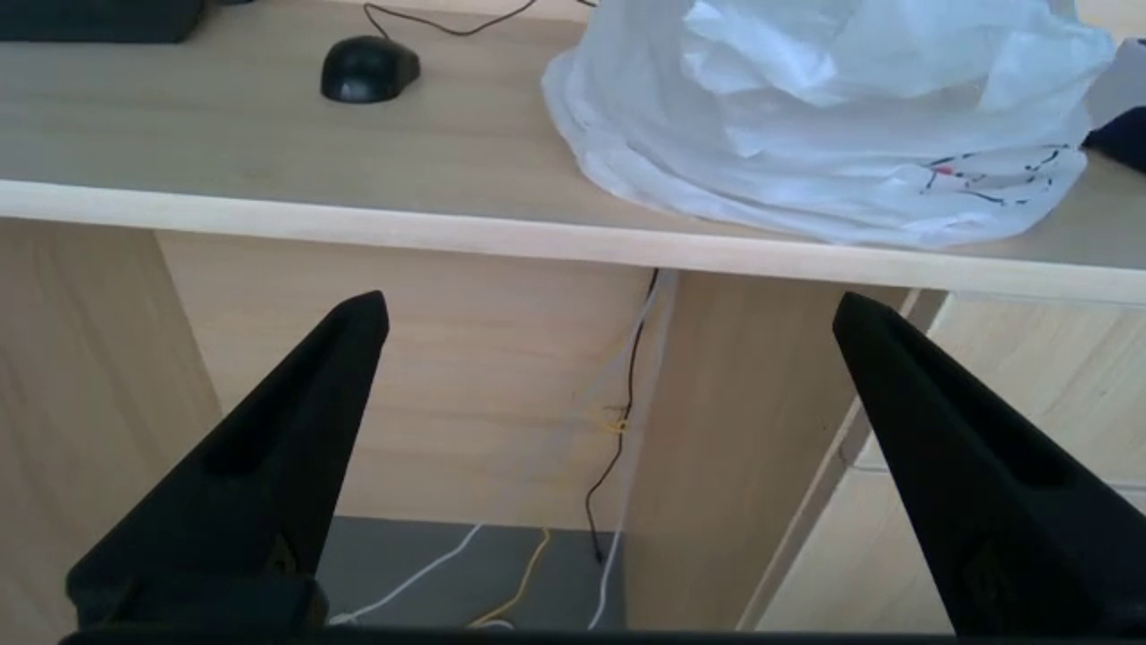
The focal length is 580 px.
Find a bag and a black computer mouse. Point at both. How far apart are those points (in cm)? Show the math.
Bag: pixel (849, 122), depth ~ 22.4 cm
Black computer mouse: pixel (371, 65), depth ~ 37.2 cm
Difference across the image ~ 25.3 cm
Depth difference = 37.2 - 22.4 = 14.8 cm
Straight-line distance = sqrt(difference across the image**2 + depth difference**2) = sqrt(25.3**2 + 14.8**2) = 29.3 cm
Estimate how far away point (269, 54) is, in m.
0.435
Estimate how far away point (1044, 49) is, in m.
0.194
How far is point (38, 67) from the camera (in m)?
0.388
